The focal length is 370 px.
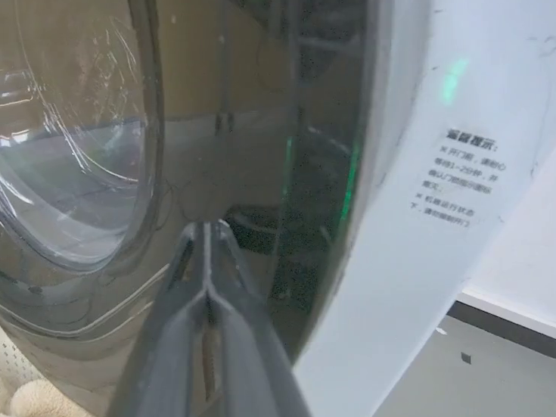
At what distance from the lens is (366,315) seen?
259mm

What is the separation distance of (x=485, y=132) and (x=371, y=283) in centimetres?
10.6

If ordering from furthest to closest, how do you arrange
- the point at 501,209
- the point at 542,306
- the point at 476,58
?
the point at 542,306
the point at 501,209
the point at 476,58

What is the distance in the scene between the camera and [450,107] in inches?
7.50

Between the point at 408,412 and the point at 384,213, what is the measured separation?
1.739 feet

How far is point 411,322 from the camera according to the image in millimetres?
250

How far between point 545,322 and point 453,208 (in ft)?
2.38

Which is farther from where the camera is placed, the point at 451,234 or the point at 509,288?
the point at 509,288

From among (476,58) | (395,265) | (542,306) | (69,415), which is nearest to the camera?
(476,58)

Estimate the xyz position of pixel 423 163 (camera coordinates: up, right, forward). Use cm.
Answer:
(2.3, 7.1, 20.5)

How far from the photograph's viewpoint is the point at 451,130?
19.4cm

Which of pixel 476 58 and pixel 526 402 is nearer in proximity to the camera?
pixel 476 58

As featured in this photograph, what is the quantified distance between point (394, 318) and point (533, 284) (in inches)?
24.89

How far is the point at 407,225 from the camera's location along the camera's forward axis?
223mm

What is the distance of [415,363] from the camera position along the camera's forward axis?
71.1 centimetres

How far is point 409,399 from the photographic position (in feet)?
2.11

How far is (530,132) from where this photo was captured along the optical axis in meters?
0.18

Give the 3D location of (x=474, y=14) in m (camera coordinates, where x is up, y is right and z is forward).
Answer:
(0.081, 0.081, 0.172)

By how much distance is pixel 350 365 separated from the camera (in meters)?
0.28

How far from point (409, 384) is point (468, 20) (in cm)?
63.7

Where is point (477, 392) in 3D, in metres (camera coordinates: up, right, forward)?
(-0.311, 0.332, 0.690)

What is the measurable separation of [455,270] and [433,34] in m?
0.12

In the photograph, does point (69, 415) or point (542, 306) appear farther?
point (542, 306)
